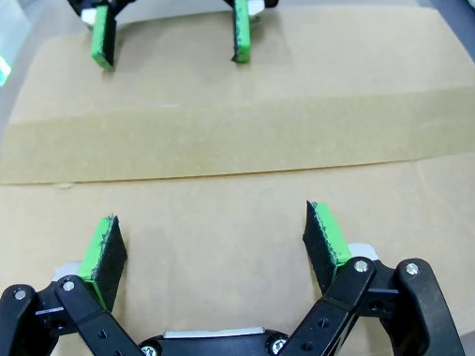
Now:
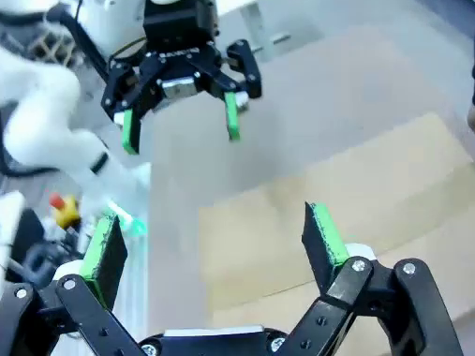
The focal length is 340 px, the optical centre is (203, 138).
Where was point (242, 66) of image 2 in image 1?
moved
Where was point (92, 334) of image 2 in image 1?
on the gripper
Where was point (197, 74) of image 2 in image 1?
moved
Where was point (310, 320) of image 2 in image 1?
on the gripper
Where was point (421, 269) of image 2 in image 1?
on the gripper
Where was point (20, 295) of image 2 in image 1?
on the gripper
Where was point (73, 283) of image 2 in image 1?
on the gripper
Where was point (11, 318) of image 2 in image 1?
on the gripper
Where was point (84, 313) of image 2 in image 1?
on the gripper
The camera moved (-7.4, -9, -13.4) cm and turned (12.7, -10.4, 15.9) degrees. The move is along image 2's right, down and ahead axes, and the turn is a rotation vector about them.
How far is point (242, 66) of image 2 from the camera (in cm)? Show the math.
Match in image 1: it moved, so can't triangulate
Estimated depth ~ 32.3 cm
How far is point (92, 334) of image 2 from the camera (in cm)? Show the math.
Match in image 1: it moves with the camera, so can't triangulate
Estimated depth ~ 7.1 cm
